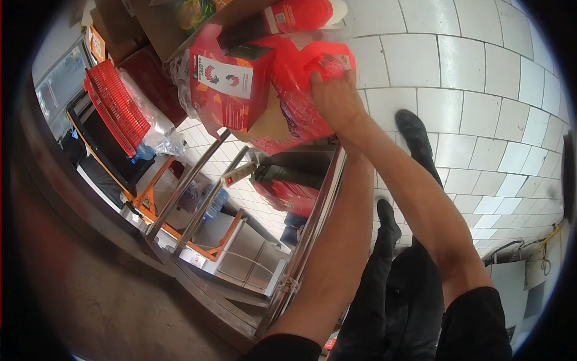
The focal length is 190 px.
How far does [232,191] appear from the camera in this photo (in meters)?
2.125

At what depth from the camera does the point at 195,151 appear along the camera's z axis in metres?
1.668

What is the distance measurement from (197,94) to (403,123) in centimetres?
67.5

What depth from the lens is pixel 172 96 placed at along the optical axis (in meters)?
0.511

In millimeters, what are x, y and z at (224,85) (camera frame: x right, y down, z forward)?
(-130, -174, 304)

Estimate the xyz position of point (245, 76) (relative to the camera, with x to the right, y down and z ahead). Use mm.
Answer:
(-83, -176, 282)

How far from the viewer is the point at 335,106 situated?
26.1cm

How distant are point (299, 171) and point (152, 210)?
146.3 cm

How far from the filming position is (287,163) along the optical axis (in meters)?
0.876

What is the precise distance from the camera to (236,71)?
0.277 m

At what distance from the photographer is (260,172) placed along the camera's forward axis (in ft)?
3.102

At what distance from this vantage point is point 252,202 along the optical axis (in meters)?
2.138

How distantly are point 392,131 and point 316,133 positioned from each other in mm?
419

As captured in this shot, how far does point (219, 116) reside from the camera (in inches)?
14.69

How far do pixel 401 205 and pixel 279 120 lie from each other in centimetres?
36.3

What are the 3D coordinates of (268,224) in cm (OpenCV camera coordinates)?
(-32.7, 63.6, 240.4)

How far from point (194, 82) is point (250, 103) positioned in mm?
153

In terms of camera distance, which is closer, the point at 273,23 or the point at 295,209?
the point at 273,23

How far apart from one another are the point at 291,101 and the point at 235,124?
13.8 centimetres
